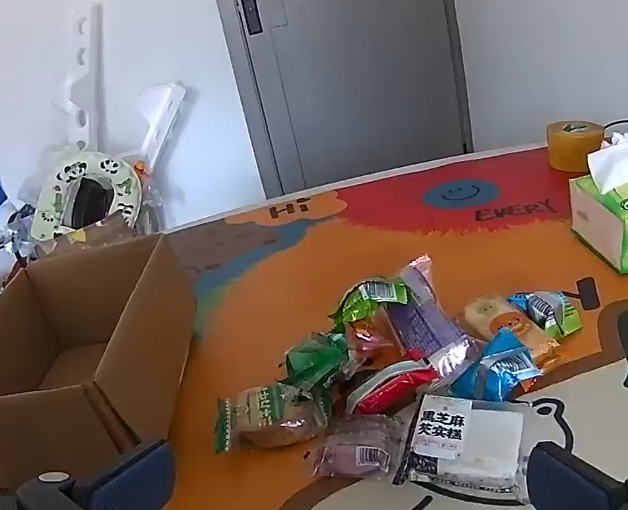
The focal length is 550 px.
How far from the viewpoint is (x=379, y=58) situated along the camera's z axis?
204.7cm

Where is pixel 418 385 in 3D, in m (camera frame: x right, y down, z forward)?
(0.068, 0.085, 0.351)

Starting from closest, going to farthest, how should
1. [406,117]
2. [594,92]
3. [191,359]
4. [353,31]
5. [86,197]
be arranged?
[191,359]
[594,92]
[86,197]
[353,31]
[406,117]

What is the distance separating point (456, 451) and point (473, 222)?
351 millimetres

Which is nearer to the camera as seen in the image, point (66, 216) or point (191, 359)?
point (191, 359)

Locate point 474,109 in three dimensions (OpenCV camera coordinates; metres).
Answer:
(0.624, -0.589, 2.082)

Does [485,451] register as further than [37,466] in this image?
No

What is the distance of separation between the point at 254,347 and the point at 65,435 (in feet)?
0.636

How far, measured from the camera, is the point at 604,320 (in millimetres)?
391

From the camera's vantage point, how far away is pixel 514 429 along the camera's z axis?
295mm

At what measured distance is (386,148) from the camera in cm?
220.6

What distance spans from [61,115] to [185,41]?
1.832 feet

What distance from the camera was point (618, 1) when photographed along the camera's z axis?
981 mm

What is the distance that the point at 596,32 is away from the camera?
3.640 feet

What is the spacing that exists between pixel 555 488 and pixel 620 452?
0.233 metres

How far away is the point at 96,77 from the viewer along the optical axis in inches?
73.86

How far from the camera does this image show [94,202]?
185.4 cm

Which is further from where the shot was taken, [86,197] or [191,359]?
[86,197]

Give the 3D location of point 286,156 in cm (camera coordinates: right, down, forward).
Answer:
(-10.9, -38.9, 216.1)

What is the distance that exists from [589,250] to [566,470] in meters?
0.441

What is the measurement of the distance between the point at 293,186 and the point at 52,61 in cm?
109.7

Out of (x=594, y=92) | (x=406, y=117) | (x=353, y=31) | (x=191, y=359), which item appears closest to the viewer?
(x=191, y=359)

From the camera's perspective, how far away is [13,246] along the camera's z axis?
181.6 cm
